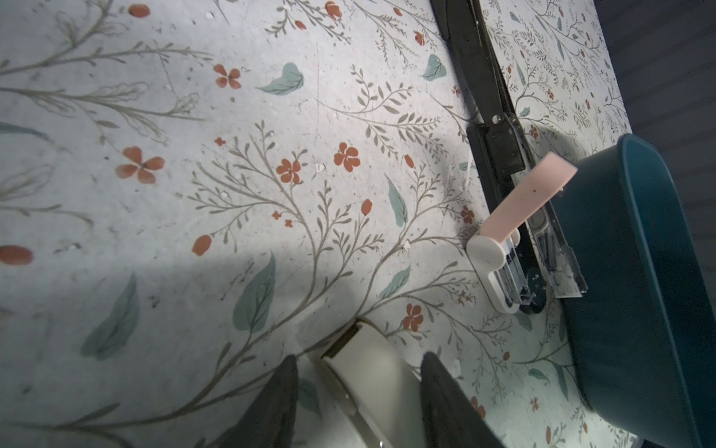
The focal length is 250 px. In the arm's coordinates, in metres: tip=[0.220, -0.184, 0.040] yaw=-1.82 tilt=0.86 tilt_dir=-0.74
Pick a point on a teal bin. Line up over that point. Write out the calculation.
Teal bin: at (640, 324)
Going straight down, the gripper lands at: (353, 368)
Error right in the picture ≈ 0.239 m
Error up in the picture ≈ 0.005 m
Picture right, in the arm's axes = (cos(yaw), sin(yaw)) = (cos(-1.82), sin(-1.82)) = (-0.247, -0.969)
Picture up, in the arm's axes = (-sin(yaw), cos(yaw)) = (0.969, -0.247)
Move = error right × picture right + error up × picture up = 0.239 × (-0.247, -0.969) + 0.005 × (0.969, -0.247) = (-0.054, -0.233) m
New position = tip + move = (0.220, -0.184) + (-0.054, -0.233) = (0.166, -0.417) m
Distance to move = √((-0.054)² + (-0.233)²) = 0.239 m
Lined up already (within 0.02 m)? 0.239 ≥ 0.02, so no
